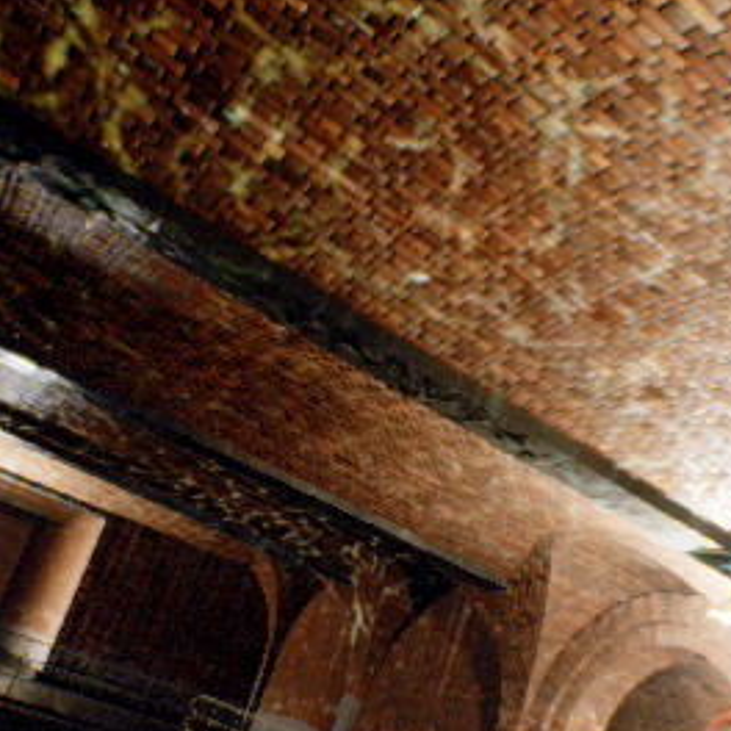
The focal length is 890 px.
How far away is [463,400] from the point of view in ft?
22.9

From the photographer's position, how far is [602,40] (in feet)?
13.5

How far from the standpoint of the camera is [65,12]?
506cm

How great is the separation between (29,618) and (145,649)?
14.8 feet

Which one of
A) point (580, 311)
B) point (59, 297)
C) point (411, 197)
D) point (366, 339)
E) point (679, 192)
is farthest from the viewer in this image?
point (59, 297)

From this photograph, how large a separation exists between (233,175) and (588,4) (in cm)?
253

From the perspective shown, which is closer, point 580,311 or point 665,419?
point 580,311

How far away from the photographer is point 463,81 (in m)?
4.66

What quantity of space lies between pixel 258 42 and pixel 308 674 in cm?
1666

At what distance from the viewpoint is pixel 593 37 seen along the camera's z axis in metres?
4.11

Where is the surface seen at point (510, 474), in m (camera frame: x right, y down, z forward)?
(1.61, 1.25, 9.59)

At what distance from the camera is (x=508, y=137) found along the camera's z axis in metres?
4.89

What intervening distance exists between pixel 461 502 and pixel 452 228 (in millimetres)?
6045

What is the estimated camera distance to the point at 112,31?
5.09 metres

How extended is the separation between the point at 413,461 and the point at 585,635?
14.4 ft

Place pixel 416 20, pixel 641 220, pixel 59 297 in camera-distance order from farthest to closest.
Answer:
pixel 59 297 > pixel 641 220 > pixel 416 20

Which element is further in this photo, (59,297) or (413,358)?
(59,297)

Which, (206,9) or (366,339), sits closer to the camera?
(206,9)

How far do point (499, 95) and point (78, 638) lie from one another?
17.6 metres

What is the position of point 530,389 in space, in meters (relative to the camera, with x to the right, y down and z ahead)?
(1.29, 0.22, 6.89)

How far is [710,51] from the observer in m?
3.89

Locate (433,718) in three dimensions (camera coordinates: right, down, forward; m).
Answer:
(1.20, 6.18, 14.62)

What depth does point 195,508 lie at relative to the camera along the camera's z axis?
15.9 m
